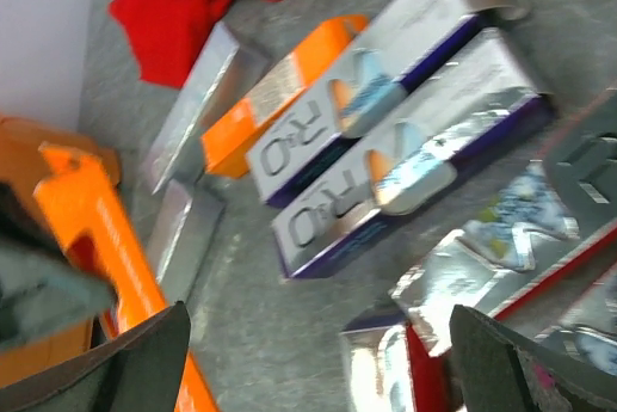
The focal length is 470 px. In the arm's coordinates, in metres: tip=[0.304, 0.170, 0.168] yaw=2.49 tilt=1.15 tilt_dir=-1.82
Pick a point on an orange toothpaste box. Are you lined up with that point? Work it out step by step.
Orange toothpaste box: pixel (238, 130)
Where the gripper would land if it went straight down: (471, 315)
Gap right in the picture ≈ -0.194 m
Gap up in the picture ≈ 0.152 m
Picture right, in the arm's axes = (cos(yaw), sin(yaw)) = (cos(2.49), sin(2.49)) = (-0.795, 0.606)
Picture up, in the arm's axes = (-sin(yaw), cos(yaw)) = (-0.606, -0.795)
Move = gap right * picture right + gap up * picture up = -0.194 * (-0.795, 0.606) + 0.152 * (-0.606, -0.795) = (0.062, -0.238) m
New position = tip + move = (0.304, 0.170) + (0.062, -0.238) = (0.366, -0.068) m
Distance to move = sqrt(0.062^2 + (-0.238)^2) = 0.246 m
Lined up (within 0.02 m)? 0.246 >= 0.02, so no
